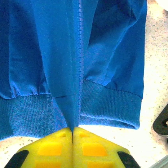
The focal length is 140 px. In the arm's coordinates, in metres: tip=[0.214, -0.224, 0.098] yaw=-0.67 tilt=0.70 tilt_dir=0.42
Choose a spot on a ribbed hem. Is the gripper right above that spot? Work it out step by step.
Ribbed hem: pixel (27, 116)
Going straight down, the gripper lands at: (52, 124)
Gap right in the image ≈ -0.026 m
Gap up in the image ≈ 0.007 m
Image right, in the arm's axes = (cos(yaw), sin(yaw)) = (cos(-0.67), sin(-0.67)) = (0.784, -0.621)
Image up, in the arm's axes = (-sin(yaw), cos(yaw)) = (0.621, 0.784)
Move = gap right × image right + gap up × image up = -0.026 × (0.784, -0.621) + 0.007 × (0.621, 0.784) = (-0.016, 0.022) m
New position = tip + move = (0.214, -0.224) + (-0.016, 0.022) = (0.198, -0.202) m
Distance to move = √((-0.016)² + 0.022²) = 0.027 m
Lined up (within 0.02 m)? 0.027 ≥ 0.02, so no
